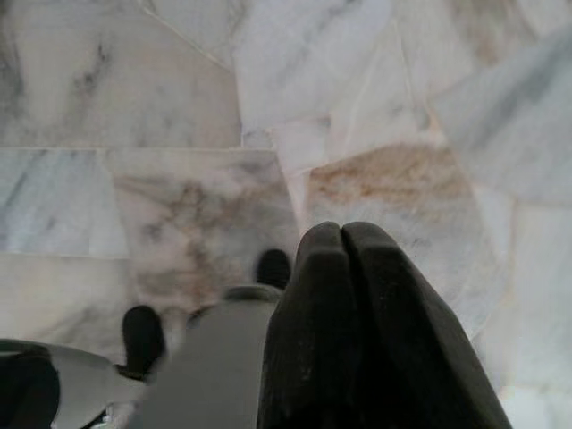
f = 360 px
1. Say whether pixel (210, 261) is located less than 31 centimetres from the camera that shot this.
nope
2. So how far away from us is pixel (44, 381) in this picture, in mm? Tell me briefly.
Pixel (44, 381) appears at a camera distance of 345 millimetres.
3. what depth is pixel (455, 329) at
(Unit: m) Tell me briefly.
From the viewpoint of this photo, pixel (455, 329) is 0.066 metres away.
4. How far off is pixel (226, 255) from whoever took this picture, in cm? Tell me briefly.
The estimated depth of pixel (226, 255) from the camera is 66.6 centimetres.
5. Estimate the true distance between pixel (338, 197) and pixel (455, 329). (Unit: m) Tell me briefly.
From pixel (338, 197) to pixel (455, 329) it is 0.602 metres.
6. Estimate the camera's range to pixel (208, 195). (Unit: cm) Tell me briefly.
Pixel (208, 195) appears at a camera distance of 67.4 centimetres.
